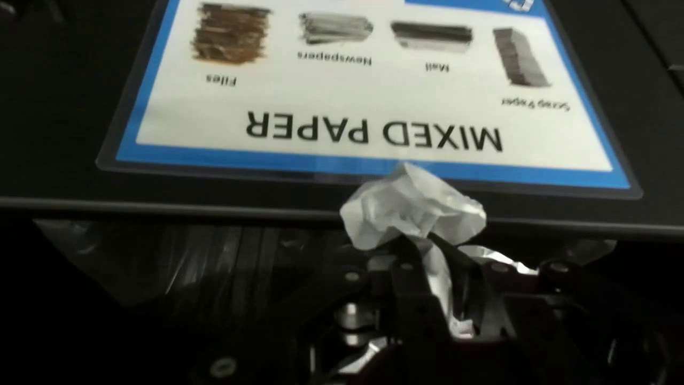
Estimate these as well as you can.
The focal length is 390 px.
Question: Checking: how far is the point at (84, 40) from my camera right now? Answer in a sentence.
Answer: I'd say 22.9 cm.

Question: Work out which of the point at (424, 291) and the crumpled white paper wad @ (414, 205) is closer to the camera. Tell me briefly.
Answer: The point at (424, 291), I think.

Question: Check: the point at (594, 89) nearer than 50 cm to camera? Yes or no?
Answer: Yes.

